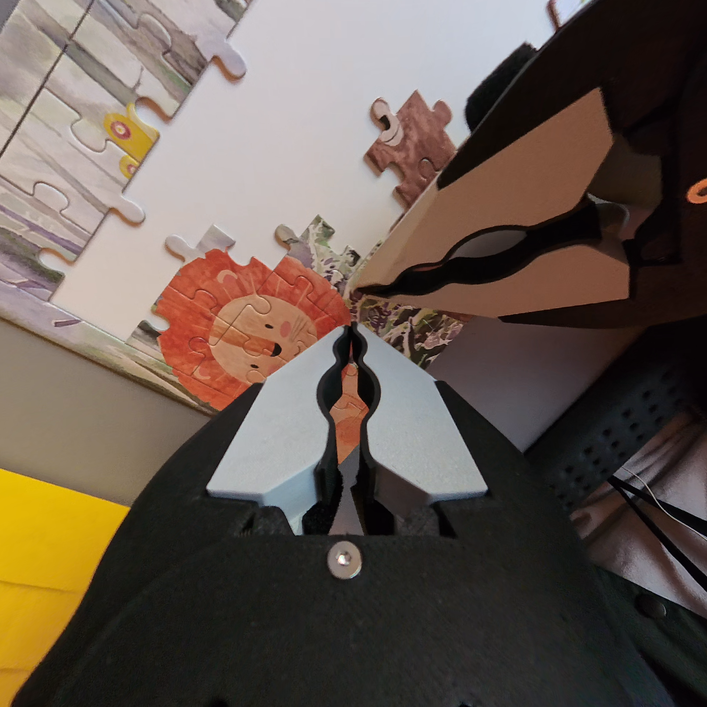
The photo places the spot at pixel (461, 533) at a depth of 5.7 cm.
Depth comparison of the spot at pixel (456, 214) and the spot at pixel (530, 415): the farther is the spot at pixel (530, 415).
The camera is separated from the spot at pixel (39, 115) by 10.2 cm.
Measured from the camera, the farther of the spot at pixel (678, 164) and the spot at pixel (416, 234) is the spot at pixel (416, 234).
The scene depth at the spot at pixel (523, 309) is 11.4 cm.
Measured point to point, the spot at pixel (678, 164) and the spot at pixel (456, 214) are 5.1 cm apart.
